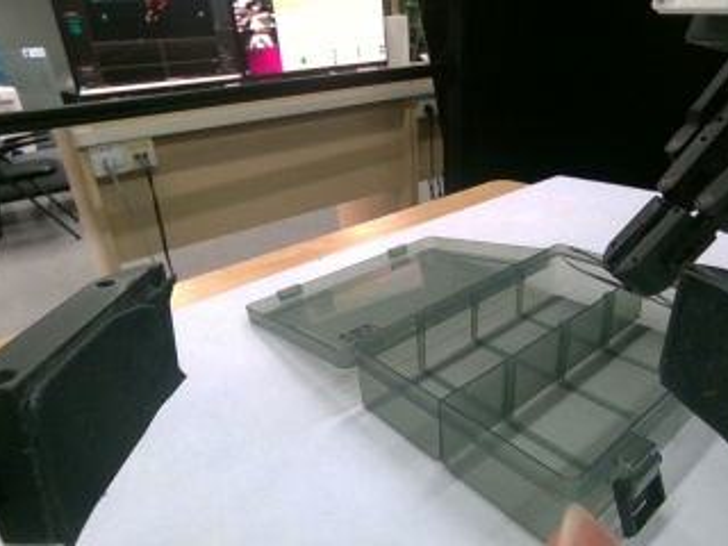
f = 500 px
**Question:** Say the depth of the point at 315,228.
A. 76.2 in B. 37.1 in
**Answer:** A

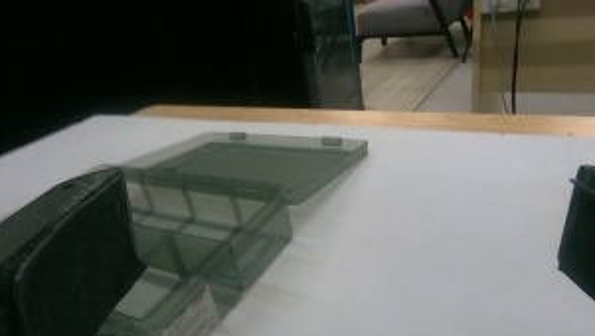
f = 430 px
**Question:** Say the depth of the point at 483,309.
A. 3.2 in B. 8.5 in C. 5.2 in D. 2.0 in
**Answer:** B

